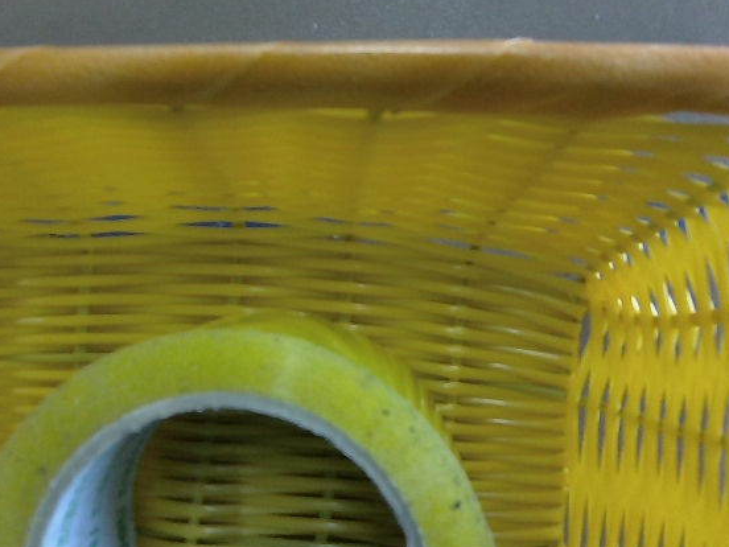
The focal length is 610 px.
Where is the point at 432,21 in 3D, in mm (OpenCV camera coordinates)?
(19, -72, 175)

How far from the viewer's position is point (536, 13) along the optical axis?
0.173 metres

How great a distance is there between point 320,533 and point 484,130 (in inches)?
4.54

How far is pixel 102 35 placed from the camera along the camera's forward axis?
179mm

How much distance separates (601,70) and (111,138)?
9.6 centimetres

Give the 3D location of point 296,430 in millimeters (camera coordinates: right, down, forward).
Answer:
(-19, 43, 166)

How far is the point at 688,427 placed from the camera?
0.136 meters

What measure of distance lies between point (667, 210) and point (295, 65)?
0.088 m

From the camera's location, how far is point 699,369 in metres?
0.136

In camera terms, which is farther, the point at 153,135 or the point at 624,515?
the point at 624,515

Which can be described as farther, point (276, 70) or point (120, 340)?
point (120, 340)

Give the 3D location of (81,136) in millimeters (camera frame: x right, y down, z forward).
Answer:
(-58, -28, 124)

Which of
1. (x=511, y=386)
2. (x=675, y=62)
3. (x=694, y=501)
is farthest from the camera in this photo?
(x=511, y=386)

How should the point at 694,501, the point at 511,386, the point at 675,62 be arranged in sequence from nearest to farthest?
the point at 675,62
the point at 694,501
the point at 511,386

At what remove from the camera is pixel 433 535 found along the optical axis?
4.66 inches

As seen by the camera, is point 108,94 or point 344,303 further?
point 344,303

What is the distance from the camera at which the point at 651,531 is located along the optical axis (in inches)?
5.67

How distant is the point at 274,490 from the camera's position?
0.167 metres

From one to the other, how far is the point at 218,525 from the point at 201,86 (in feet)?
0.388

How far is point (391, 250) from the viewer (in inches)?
6.49

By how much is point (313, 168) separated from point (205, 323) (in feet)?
0.187

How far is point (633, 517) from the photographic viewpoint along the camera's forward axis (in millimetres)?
149

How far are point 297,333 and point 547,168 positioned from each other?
6.8 centimetres
